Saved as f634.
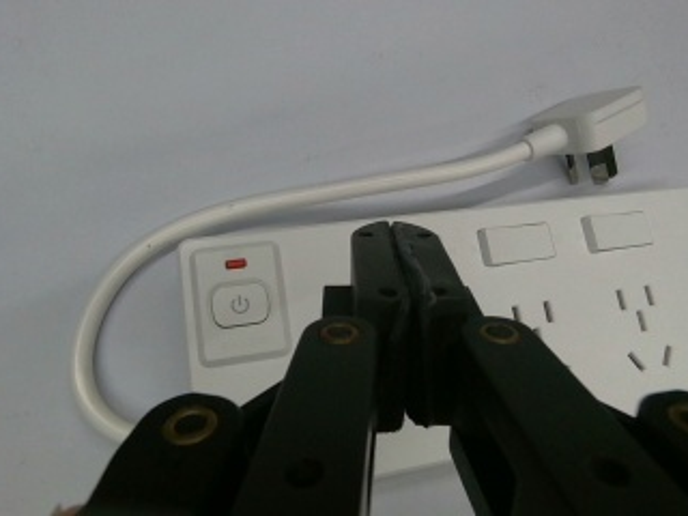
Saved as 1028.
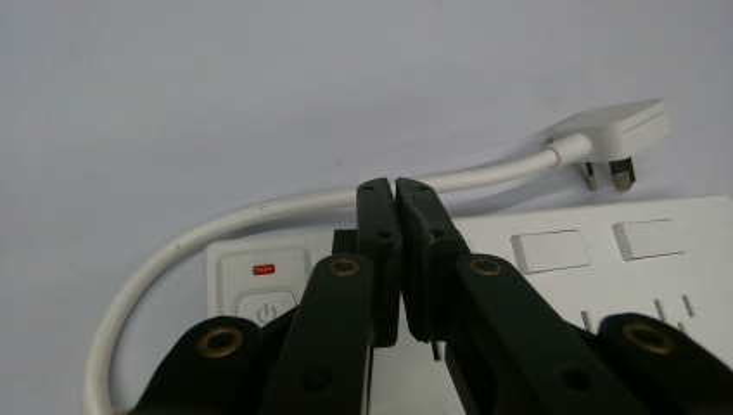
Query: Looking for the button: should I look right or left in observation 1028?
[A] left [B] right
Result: B
